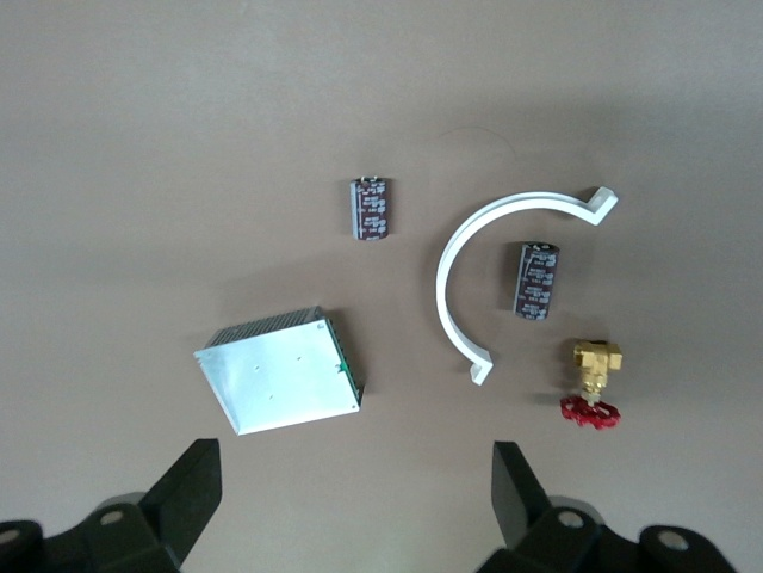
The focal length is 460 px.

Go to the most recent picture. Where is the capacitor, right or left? right
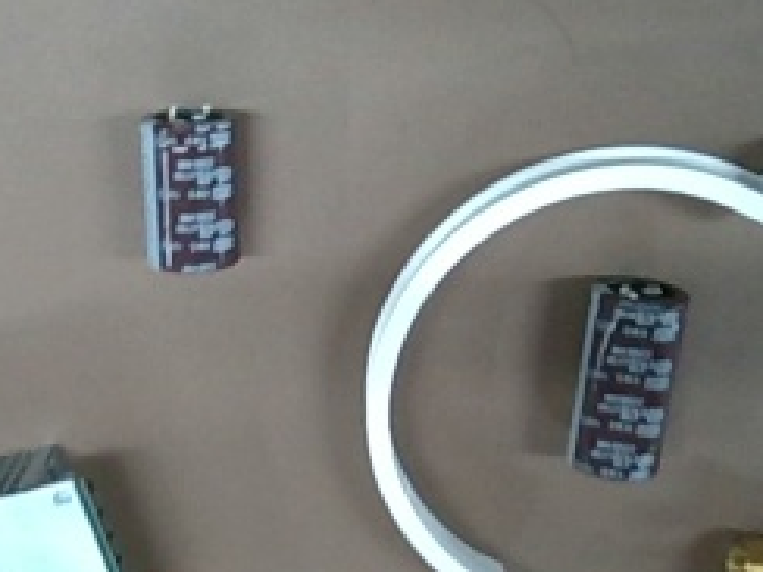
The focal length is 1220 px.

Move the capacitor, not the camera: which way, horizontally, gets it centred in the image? left
